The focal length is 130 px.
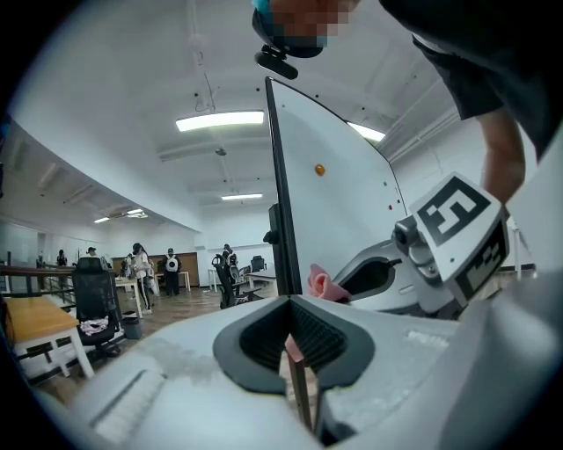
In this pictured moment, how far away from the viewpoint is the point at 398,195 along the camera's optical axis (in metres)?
0.825

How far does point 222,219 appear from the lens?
14.706 feet

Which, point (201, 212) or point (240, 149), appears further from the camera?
point (201, 212)

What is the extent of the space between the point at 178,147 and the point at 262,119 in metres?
2.071

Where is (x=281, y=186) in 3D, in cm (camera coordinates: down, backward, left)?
(-8.2, -25.9, 0.7)

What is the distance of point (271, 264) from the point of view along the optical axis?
448.8 centimetres

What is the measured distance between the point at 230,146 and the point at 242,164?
652mm

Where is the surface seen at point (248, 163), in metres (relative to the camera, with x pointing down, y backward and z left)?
(-1.587, -3.000, 0.897)

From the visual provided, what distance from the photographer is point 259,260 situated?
14.373 feet

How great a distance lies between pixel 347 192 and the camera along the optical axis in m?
0.382

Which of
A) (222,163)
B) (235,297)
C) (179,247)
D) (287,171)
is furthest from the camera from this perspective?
(179,247)

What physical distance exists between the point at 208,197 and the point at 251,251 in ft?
7.796

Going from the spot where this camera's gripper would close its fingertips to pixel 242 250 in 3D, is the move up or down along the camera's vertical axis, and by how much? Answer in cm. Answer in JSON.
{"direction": "down", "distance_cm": 75.6}

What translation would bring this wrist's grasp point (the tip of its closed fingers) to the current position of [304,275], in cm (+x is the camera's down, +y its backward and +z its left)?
(3.7, -13.2, -2.9)

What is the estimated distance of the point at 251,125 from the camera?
2116 millimetres

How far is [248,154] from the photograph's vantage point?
2.724 m

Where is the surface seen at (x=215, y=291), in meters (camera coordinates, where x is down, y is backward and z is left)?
(1.954, -3.590, 2.154)

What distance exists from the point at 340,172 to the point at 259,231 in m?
4.452

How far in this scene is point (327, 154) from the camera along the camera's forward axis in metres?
0.379

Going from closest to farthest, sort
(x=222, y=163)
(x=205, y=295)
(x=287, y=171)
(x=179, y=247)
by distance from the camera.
1. (x=287, y=171)
2. (x=222, y=163)
3. (x=205, y=295)
4. (x=179, y=247)

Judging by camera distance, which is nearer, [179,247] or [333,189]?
[333,189]

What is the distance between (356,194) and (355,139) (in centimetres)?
41.9

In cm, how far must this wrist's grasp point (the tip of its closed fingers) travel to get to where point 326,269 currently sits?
18.8

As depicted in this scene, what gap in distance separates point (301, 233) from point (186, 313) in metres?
3.111

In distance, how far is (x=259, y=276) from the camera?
191.3 centimetres

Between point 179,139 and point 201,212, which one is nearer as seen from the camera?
point 179,139

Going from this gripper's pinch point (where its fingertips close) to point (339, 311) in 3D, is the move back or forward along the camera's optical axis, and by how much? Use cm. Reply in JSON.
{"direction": "back", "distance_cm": 3.5}
